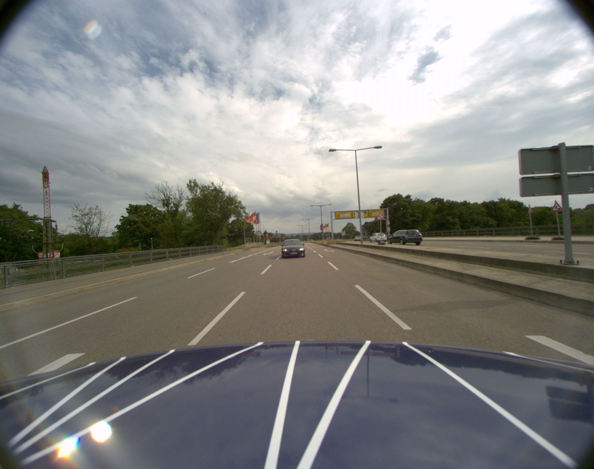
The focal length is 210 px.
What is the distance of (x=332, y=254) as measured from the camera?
59.7 feet

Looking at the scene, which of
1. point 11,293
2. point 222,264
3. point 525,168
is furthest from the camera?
point 222,264

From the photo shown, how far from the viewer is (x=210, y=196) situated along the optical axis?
26938 mm

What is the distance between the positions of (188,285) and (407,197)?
6028cm

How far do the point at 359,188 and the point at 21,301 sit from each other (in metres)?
22.7

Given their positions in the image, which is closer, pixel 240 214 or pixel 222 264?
pixel 222 264

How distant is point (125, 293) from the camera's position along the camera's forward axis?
24.8ft

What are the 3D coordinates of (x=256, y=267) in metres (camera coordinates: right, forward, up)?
(-2.41, 12.19, -1.79)

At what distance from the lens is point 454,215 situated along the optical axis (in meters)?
59.4

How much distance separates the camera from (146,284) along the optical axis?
9.22m

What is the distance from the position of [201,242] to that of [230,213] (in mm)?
10357

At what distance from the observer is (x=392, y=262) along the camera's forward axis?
36.0ft

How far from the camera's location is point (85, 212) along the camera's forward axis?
48.3 m

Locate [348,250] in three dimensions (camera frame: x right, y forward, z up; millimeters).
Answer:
(5023, 20797, -1320)

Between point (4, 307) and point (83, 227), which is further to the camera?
point (83, 227)

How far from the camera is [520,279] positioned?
555 centimetres

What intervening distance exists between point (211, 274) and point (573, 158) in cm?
1309

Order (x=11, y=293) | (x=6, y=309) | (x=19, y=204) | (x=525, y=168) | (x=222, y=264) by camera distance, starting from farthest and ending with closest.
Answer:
1. (x=19, y=204)
2. (x=222, y=264)
3. (x=11, y=293)
4. (x=6, y=309)
5. (x=525, y=168)

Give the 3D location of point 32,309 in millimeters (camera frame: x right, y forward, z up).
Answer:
(-8083, 6347, -2194)

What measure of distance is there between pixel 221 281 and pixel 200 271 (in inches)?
169

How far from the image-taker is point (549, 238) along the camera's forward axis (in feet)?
60.7

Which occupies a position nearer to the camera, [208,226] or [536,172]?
[536,172]

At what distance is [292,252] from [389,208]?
45984mm
